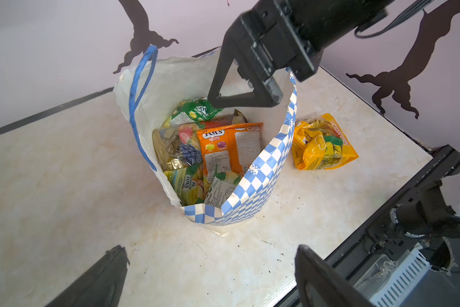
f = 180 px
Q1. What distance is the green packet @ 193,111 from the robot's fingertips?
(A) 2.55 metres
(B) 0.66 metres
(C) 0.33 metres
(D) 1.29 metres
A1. C

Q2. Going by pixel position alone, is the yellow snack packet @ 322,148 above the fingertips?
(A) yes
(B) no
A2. A

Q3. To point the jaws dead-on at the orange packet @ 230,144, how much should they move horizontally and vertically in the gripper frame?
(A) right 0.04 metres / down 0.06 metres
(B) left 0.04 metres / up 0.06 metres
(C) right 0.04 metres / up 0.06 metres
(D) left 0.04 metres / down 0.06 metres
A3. A

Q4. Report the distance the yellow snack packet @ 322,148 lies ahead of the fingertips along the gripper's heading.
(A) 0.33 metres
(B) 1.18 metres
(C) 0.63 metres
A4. A

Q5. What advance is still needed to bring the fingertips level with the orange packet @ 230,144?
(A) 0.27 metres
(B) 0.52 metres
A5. A

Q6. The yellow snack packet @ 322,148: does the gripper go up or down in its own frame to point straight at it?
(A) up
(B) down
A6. B

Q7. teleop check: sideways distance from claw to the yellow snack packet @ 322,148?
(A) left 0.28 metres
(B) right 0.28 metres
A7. B

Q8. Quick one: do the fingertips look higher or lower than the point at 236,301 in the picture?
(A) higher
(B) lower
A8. A

